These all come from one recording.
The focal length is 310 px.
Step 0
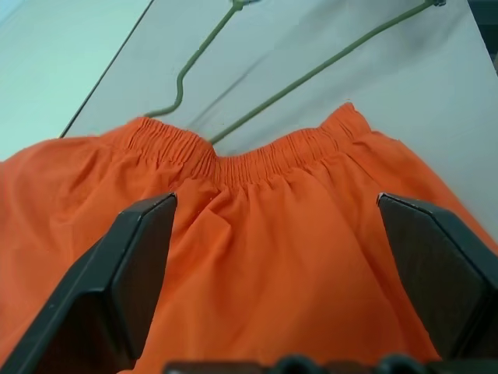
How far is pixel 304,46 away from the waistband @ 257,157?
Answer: 0.151 metres
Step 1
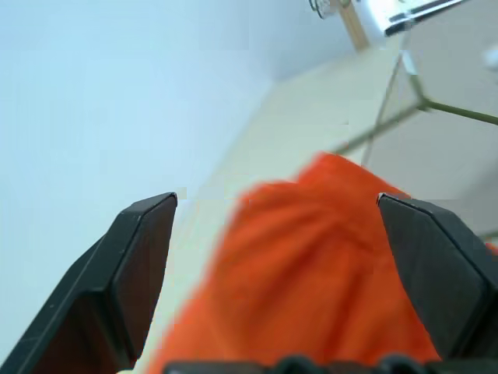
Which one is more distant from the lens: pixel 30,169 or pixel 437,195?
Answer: Pixel 30,169
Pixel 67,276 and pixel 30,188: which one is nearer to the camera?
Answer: Pixel 67,276
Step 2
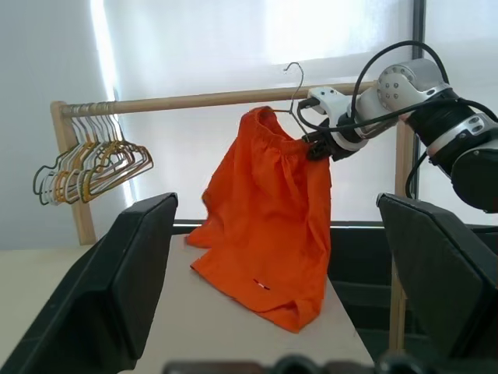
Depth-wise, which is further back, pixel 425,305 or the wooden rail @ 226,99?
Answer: The wooden rail @ 226,99
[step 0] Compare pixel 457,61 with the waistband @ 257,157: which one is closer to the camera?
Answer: The waistband @ 257,157
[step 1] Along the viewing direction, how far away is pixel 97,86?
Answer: 0.554 metres
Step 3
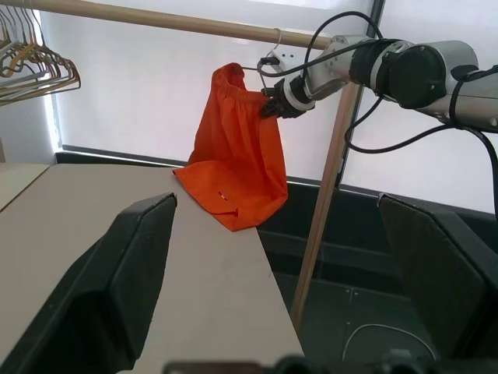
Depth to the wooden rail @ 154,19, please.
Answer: 0.605 metres
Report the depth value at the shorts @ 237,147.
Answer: 0.620 metres
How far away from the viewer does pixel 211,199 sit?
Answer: 0.559 metres
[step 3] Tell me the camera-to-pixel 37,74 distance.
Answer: 0.610 metres
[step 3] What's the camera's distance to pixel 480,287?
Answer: 0.062 metres
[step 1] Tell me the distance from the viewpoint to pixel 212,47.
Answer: 0.749 metres
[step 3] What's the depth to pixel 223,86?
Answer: 0.606 metres
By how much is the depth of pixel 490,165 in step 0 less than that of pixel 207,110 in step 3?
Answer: 0.483 metres
